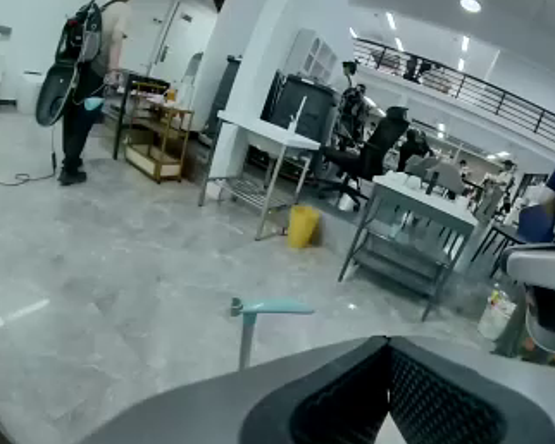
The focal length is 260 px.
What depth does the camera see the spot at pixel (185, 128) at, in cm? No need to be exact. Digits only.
277
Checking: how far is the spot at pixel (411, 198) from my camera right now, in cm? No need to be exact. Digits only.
153
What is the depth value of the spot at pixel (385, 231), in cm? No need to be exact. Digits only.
192
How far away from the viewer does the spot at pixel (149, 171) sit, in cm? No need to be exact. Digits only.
272
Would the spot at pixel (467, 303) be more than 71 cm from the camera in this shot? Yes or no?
Yes.
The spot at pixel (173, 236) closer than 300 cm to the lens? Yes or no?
Yes.
